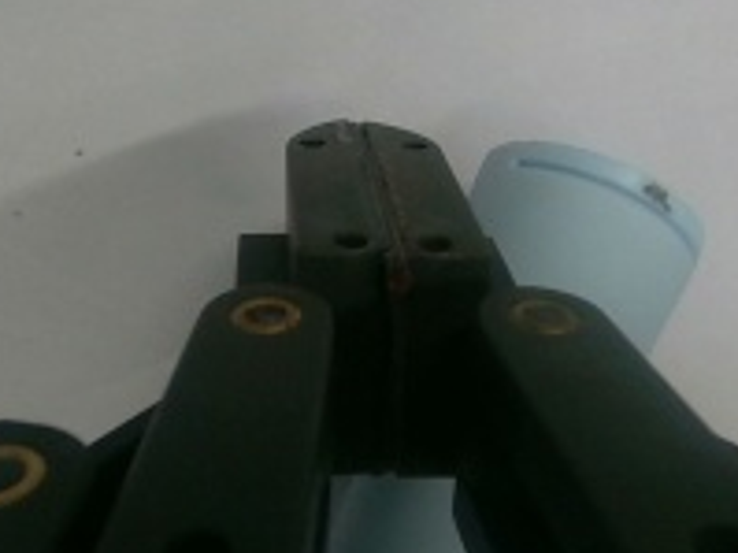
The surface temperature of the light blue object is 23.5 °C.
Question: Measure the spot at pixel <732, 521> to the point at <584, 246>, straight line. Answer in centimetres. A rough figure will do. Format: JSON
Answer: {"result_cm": 5}

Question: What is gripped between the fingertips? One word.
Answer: Nothing

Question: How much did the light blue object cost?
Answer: I can't tell its price from the photo.

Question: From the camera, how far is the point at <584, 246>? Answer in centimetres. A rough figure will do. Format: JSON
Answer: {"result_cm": 10}

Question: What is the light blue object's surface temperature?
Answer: 23.5 °C

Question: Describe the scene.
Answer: A dark gripper with brass-coloured rings at its joints is closed in the middle of the view. Behind it, a smooth light blue object with a rounded end lies on a plain pale surface. A soft shadow falls across the surface to the left.

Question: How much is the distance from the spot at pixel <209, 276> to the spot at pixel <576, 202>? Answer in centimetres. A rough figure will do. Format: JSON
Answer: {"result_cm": 5}

